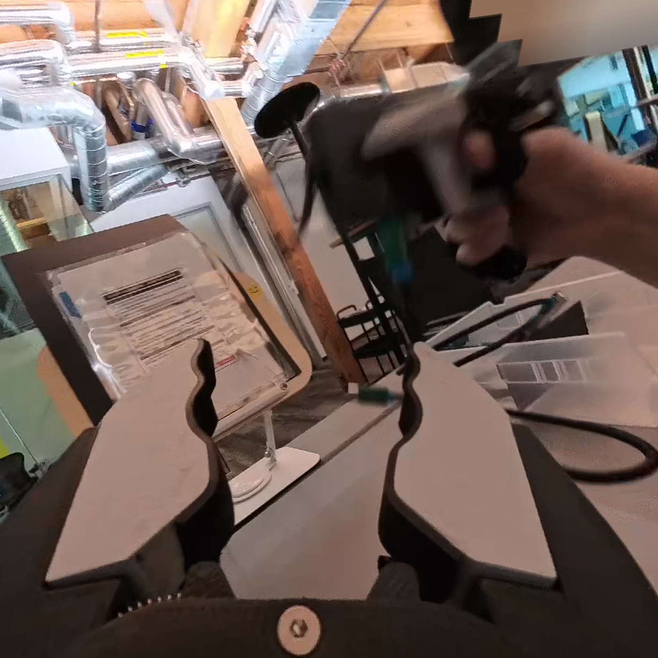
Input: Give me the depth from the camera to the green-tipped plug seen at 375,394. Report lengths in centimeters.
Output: Depth: 33.3 cm.
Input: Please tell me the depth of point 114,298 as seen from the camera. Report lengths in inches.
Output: 21.1 in or so.
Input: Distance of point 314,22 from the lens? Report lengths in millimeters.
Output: About 2826 mm from the camera.
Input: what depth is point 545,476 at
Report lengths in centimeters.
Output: Roughly 7.5 cm.
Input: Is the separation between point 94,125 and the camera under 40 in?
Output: no
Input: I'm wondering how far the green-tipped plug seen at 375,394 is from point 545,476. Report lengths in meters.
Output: Estimated: 0.259 m.
